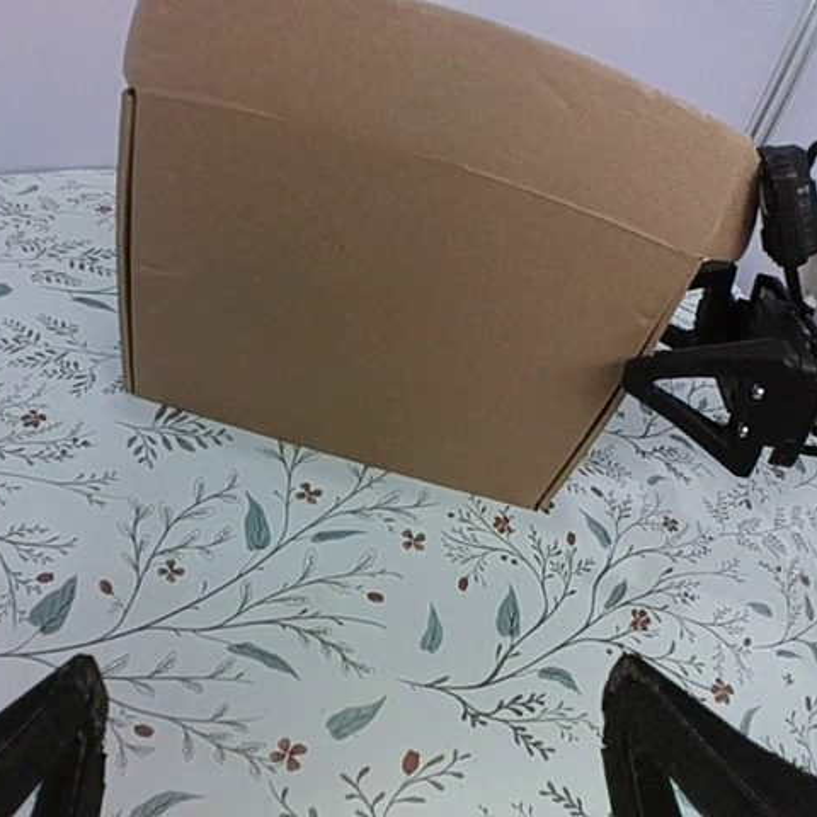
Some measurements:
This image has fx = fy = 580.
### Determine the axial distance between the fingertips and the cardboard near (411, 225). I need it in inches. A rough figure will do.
7 in.

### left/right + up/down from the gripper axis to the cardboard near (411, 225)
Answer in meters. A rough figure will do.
Right: 0.02 m; up: 0.05 m.

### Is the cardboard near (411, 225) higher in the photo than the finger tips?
Yes.

